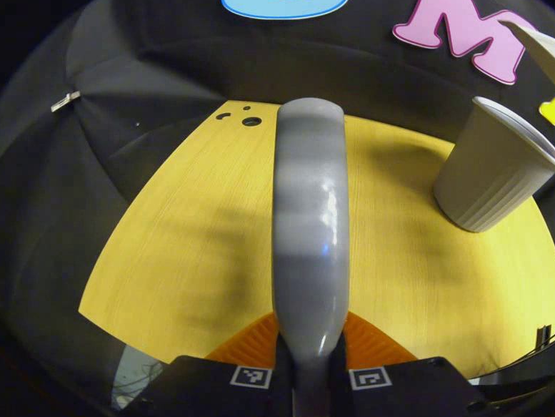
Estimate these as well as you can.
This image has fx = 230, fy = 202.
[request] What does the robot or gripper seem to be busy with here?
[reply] It seems to be holding a smooth grey object, perhaps a tool's handle, over a wooden tabletop.
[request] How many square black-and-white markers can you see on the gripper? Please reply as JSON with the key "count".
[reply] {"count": 2}
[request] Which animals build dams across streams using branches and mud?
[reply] Beavers
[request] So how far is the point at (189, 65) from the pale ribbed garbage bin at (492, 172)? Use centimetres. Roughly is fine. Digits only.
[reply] 77
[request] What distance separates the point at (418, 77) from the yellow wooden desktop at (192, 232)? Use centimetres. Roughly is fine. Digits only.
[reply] 62
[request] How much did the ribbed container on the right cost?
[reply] I can't tell its price from a photo.
